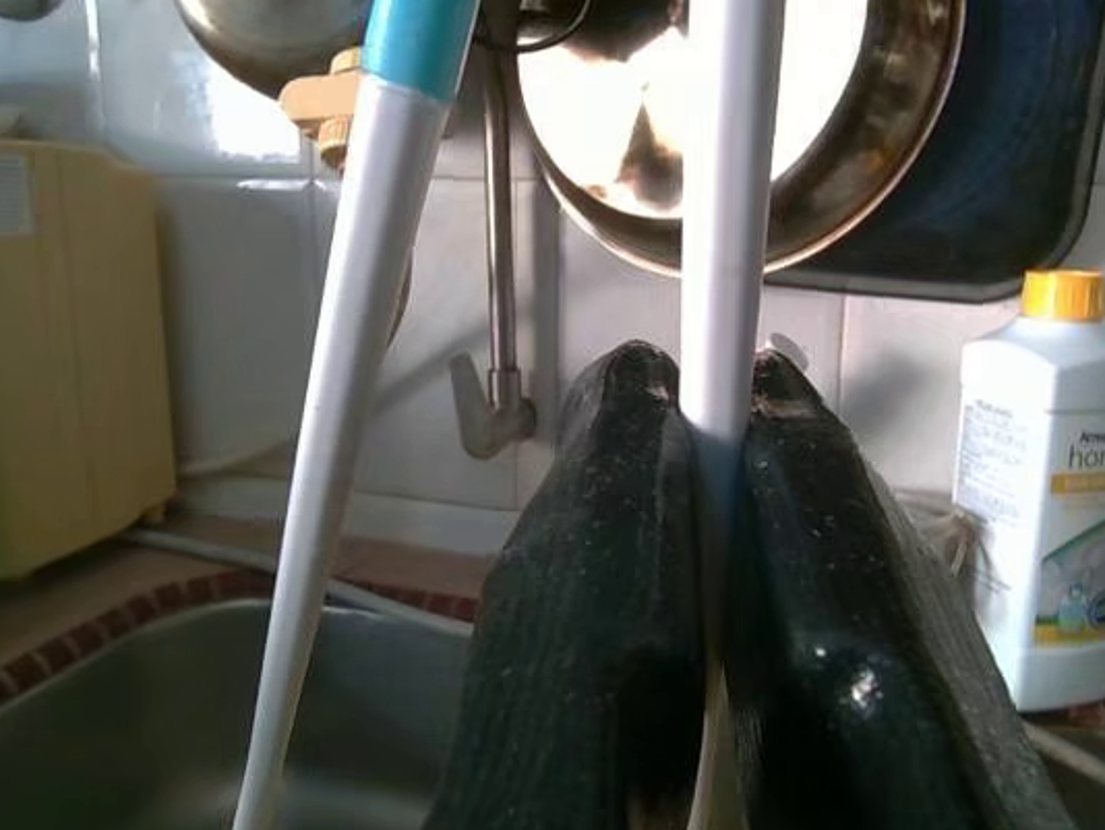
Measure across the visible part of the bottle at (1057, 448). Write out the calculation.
Actual span: about 22.6 cm
Endpoints: (1040, 711), (1069, 269)
Apparent span = sqrt((1069 - 1040)^2 + (711 - 269)^2) = 443 px
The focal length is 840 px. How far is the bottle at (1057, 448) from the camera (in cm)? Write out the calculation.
Distance from the camera = focal length * actual span / apparent span = 840 * 22.6 / 443 = 42.9 cm
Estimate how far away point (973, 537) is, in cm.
44.3
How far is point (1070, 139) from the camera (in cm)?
43.1
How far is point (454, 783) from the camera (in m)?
0.051
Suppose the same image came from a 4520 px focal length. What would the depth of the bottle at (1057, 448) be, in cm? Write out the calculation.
Distance from the camera = focal length * actual span / apparent span = 4520 * 22.6 / 443 = 230.6 cm
